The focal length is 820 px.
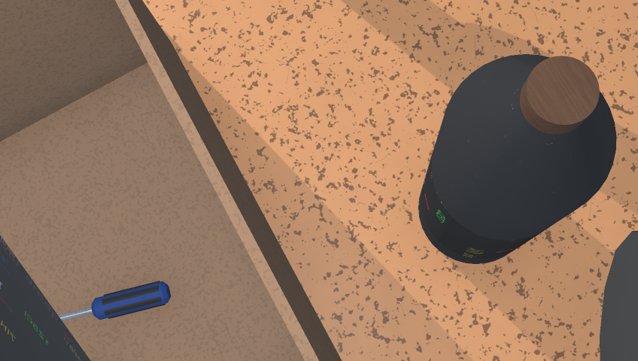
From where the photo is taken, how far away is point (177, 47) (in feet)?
2.26

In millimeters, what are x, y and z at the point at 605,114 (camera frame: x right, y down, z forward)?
(140, -32, 400)

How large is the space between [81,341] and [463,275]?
0.30 m

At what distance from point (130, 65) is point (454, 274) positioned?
1.023ft

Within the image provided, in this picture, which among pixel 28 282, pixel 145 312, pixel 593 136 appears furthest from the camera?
pixel 145 312

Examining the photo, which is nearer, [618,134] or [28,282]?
[28,282]

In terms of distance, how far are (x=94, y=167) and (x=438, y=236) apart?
0.938 feet

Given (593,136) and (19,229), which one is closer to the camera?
(593,136)

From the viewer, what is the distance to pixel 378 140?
662 millimetres

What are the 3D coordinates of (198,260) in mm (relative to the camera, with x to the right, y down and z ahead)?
(-96, 64, 650)

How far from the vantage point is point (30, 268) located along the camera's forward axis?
0.66 metres

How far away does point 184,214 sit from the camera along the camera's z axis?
25.90 inches

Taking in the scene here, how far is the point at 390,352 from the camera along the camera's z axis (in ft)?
2.06

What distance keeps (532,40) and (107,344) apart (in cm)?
41.8

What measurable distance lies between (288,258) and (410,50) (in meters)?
0.20

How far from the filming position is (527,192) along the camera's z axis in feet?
1.29

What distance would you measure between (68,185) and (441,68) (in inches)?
12.57

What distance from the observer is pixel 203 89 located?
0.68 m

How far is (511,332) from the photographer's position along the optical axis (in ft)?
2.05

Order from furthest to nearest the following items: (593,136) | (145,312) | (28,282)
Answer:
(145,312), (28,282), (593,136)

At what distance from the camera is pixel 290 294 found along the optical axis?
472 millimetres

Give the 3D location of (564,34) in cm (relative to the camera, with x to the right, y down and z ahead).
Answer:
(20.0, -11.9, 66.8)

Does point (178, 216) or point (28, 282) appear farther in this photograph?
point (178, 216)
